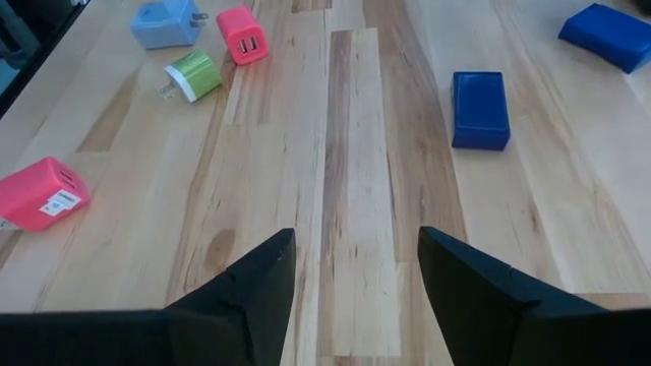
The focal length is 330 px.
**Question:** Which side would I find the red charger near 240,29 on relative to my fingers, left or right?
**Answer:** Left.

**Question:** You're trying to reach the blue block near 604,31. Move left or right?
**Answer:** Right.

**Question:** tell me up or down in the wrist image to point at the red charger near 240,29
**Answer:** Up.

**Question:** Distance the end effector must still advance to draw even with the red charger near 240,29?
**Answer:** Around 21.7 centimeters.

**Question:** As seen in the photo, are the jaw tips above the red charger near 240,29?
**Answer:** No.

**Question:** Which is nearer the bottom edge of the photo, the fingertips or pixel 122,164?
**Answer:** The fingertips.

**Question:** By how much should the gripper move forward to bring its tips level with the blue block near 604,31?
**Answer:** Around 18.1 centimeters.

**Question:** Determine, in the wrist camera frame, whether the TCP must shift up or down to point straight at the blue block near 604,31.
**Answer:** Up.

